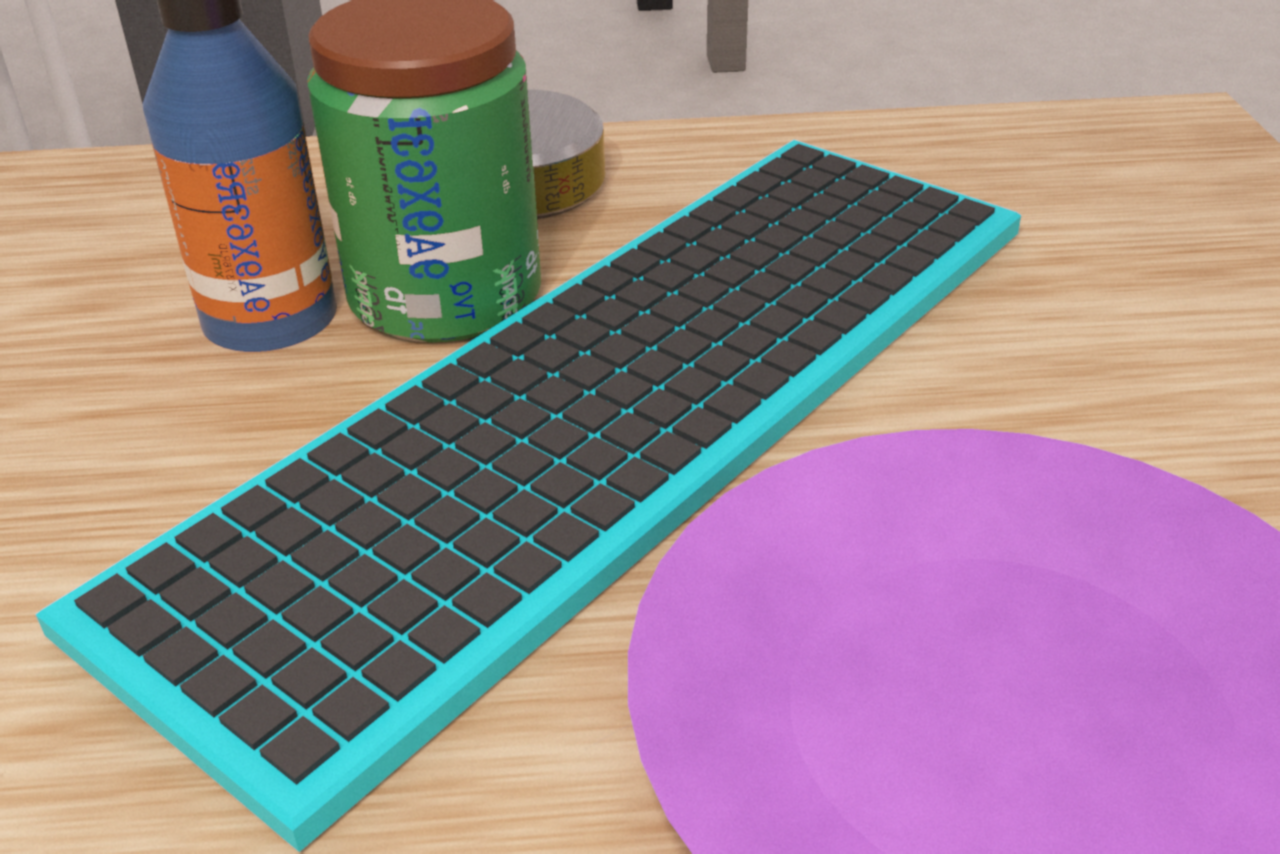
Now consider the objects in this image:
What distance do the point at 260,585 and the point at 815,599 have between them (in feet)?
0.594

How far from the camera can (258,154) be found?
0.510 metres

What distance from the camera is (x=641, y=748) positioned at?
365 mm

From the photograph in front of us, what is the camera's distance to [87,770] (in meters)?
0.389

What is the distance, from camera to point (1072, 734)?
389 millimetres

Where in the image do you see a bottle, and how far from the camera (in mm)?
[238,181], 512 mm

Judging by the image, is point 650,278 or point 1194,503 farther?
point 650,278

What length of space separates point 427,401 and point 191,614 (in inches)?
4.97

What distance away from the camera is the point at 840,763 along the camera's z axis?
1.253 feet

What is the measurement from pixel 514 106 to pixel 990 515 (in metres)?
0.241

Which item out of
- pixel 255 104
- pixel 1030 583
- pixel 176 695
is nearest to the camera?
pixel 176 695

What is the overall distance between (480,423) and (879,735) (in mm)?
193

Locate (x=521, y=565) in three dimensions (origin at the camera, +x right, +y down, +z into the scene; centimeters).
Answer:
(-3.9, 4.5, 43.1)

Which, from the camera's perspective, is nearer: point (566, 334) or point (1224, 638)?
point (1224, 638)

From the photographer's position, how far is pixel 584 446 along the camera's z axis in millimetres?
479

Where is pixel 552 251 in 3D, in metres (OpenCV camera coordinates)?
(-0.042, -0.083, 0.623)

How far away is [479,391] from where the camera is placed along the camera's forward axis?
0.507 metres

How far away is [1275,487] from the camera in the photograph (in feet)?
1.579
